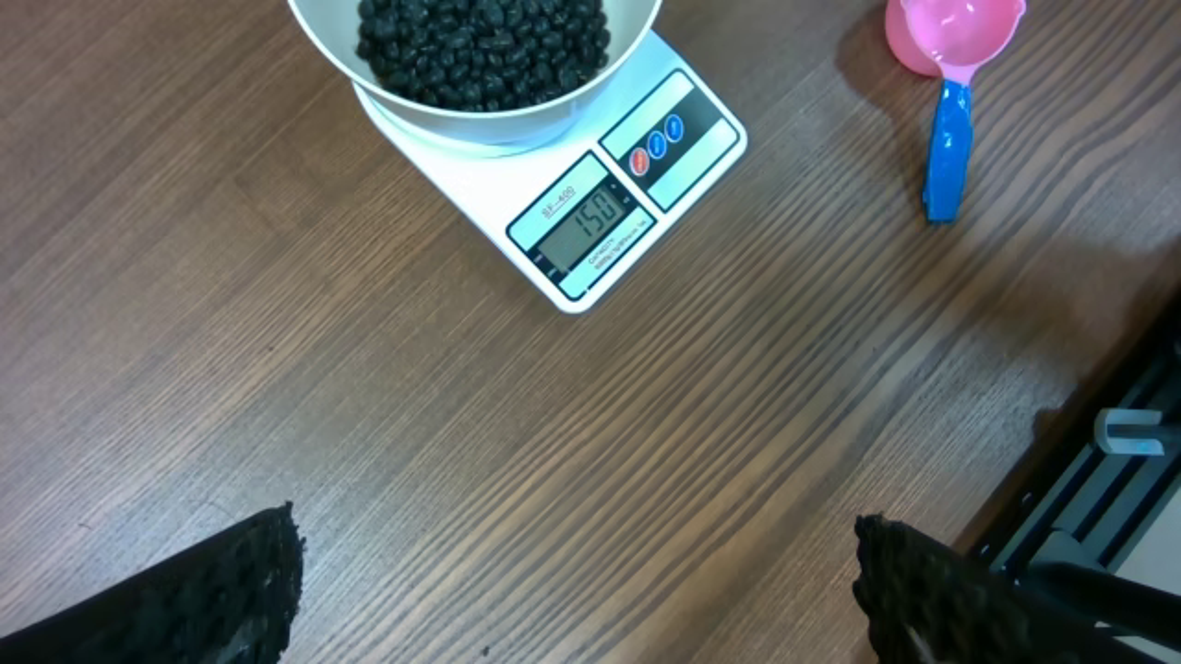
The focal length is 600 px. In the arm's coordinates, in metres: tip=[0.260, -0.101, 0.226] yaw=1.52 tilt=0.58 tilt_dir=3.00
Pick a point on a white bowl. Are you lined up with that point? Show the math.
White bowl: pixel (543, 118)
Where the gripper would land: (564, 446)
Error right in the image ≈ -0.014 m
Error up in the image ≈ 0.149 m
Image right, in the arm's axes = (cos(yaw), sin(yaw)) = (cos(1.52), sin(1.52)) = (0.051, 0.999)
Image up, in the arm's axes = (-sin(yaw), cos(yaw)) = (-0.999, 0.051)
Move = error right · image right + error up · image up = -0.014 · (0.051, 0.999) + 0.149 · (-0.999, 0.051) = (-0.150, -0.006) m
Goal = tip + move = (0.260, -0.101) + (-0.150, -0.006) = (0.110, -0.107) m
Length of the move = √((-0.150)² + (-0.006)²) = 0.150 m
Lined up (within 0.02 m)? 0.150 ≥ 0.02, so no
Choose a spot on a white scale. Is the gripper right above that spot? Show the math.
White scale: pixel (576, 201)
Where the gripper would land: (564, 446)
Error right in the image ≈ 0.004 m
Error up in the image ≈ 0.132 m
Image right, in the arm's axes = (cos(yaw), sin(yaw)) = (cos(1.52), sin(1.52)) = (0.051, 0.999)
Image up, in the arm's axes = (-sin(yaw), cos(yaw)) = (-0.999, 0.051)
Move = error right · image right + error up · image up = 0.004 · (0.051, 0.999) + 0.132 · (-0.999, 0.051) = (-0.132, 0.011) m
Goal = tip + move = (0.260, -0.101) + (-0.132, 0.011) = (0.128, -0.090) m
Length of the move = √((-0.132)² + 0.011²) = 0.132 m
Lined up (within 0.02 m)? 0.132 ≥ 0.02, so no
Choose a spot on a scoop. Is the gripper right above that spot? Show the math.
Scoop: pixel (962, 28)
Where the gripper would land: (564, 446)
Error right in the image ≈ 0.235 m
Error up in the image ≈ 0.252 m
Image right, in the arm's axes = (cos(yaw), sin(yaw)) = (cos(1.52), sin(1.52)) = (0.051, 0.999)
Image up, in the arm's axes = (-sin(yaw), cos(yaw)) = (-0.999, 0.051)
Move = error right · image right + error up · image up = 0.235 · (0.051, 0.999) + 0.252 · (-0.999, 0.051) = (-0.240, 0.248) m
Goal = tip + move = (0.260, -0.101) + (-0.240, 0.248) = (0.020, 0.147) m
Length of the move = √((-0.240)² + 0.248²) = 0.345 m
Lined up (within 0.02 m)? 0.345 ≥ 0.02, so no
